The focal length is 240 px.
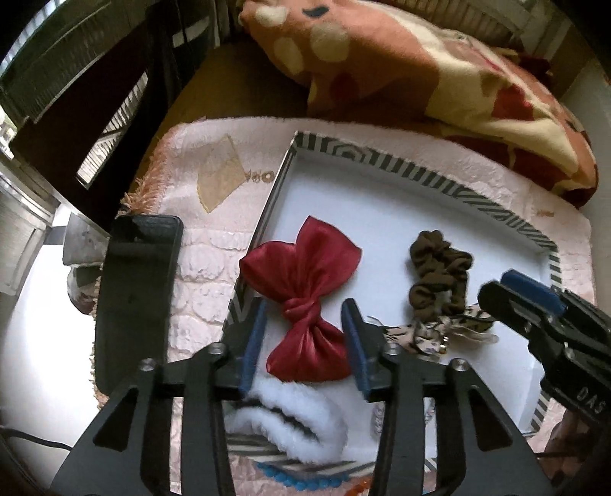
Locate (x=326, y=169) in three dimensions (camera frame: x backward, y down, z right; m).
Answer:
(-0.186, -0.066, 0.020)

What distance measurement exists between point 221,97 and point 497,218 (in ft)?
1.106

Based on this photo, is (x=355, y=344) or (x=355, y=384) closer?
(x=355, y=344)

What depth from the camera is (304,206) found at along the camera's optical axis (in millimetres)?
180

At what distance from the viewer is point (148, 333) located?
13.7 cm

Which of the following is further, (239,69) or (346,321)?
(239,69)

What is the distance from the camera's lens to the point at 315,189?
0.184 m

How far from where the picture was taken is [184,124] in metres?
0.181

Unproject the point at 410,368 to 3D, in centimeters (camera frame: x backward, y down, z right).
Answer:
(-6.4, 3.9, 3.5)

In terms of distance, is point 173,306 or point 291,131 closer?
point 173,306

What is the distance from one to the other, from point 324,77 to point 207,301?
198 millimetres

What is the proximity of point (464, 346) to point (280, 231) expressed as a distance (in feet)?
0.594

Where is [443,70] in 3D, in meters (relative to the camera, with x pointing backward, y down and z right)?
(-0.126, -0.149, 0.117)

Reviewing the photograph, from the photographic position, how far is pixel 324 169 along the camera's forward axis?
0.186m

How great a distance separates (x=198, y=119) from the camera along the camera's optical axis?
0.722ft

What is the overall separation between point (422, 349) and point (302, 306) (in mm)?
90

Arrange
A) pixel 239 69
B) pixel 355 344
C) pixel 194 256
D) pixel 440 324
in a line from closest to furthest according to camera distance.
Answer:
pixel 355 344 < pixel 440 324 < pixel 194 256 < pixel 239 69

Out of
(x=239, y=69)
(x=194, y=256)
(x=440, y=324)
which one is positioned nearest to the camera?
(x=440, y=324)

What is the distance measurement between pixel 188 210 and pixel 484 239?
10.68 inches

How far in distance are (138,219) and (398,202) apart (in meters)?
0.220

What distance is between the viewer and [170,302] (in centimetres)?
15.0

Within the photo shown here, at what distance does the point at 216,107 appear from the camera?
0.228 m

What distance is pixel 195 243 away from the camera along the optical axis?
0.548 ft
